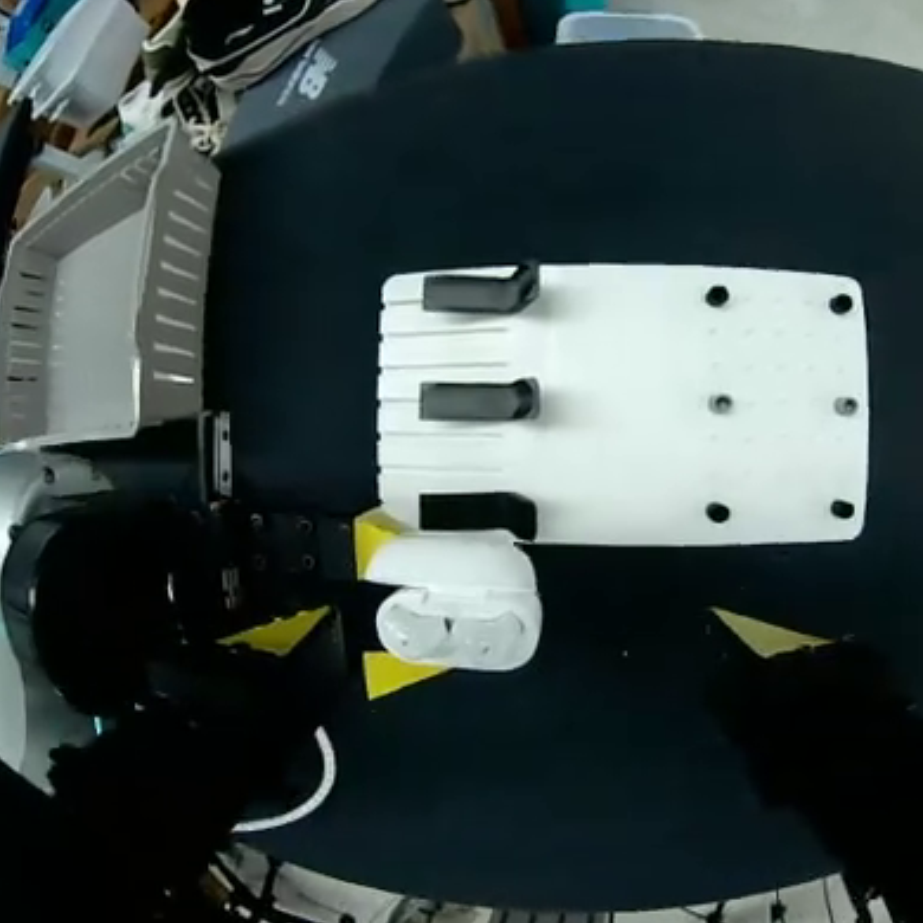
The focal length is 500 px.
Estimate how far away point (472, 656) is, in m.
0.137
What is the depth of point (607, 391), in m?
0.276
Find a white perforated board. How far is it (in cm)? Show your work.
Pixel: (633, 448)
Endpoints: (624, 266), (624, 543)
Apparent span = 543 − 266 = 277 px
Actual span ≈ 15.9 cm
Depth = focal length × actual span / apparent span = 500 × 15.9 / 277 = 28.7 cm
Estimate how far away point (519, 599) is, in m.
0.138
